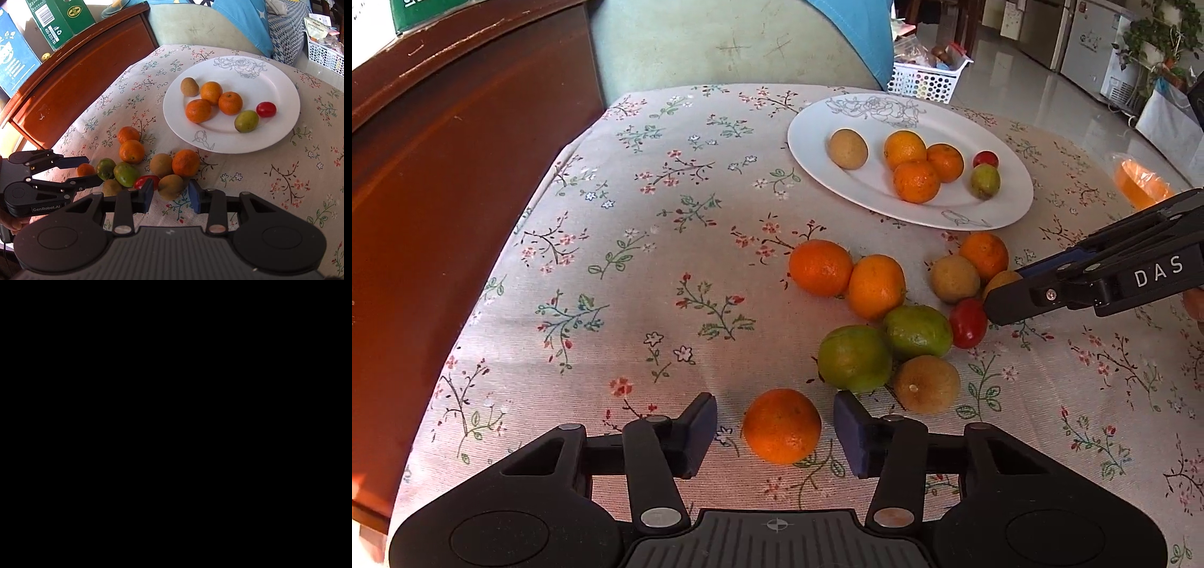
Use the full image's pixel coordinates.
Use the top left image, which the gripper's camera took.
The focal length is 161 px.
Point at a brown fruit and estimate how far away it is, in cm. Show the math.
Pixel: (171, 189)
Opposite edges: (160, 195), (182, 178)
Size in pixels = sqrt((182 - 160)^2 + (195 - 178)^2) = 28 px
Actual size: about 2.8 cm
Depth = focal length * actual size / size in pixels = 161 * 2.8 / 28 = 16.1 cm
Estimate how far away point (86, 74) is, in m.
0.328
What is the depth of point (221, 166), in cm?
17.0
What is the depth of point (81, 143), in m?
0.287
